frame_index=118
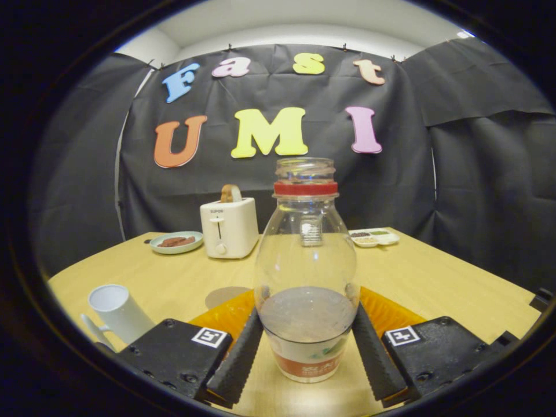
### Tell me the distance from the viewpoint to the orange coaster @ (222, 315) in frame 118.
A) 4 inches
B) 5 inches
A

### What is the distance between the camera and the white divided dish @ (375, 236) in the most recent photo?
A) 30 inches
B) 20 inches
B

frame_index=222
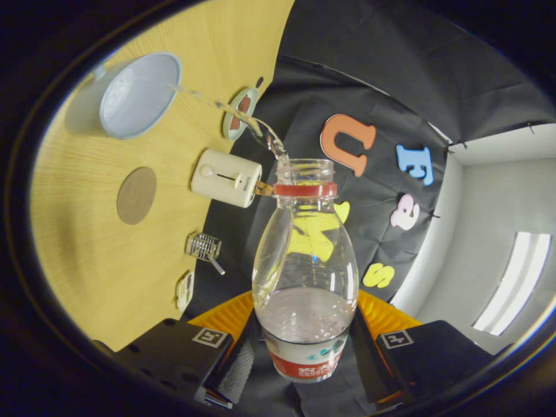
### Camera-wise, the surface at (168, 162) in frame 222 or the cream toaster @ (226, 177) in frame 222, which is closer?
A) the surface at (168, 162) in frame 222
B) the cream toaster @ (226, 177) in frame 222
A

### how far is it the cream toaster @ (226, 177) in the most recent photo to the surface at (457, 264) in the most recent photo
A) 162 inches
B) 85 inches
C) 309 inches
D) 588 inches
B

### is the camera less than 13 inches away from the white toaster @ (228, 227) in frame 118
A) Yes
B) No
B

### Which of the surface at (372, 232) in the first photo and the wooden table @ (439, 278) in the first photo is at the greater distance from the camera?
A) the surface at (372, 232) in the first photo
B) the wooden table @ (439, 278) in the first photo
A

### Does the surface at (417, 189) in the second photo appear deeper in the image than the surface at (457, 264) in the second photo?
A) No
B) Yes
A

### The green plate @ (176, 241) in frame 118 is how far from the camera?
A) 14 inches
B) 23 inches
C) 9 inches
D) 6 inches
B

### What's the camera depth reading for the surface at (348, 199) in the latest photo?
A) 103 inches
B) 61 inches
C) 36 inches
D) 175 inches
C

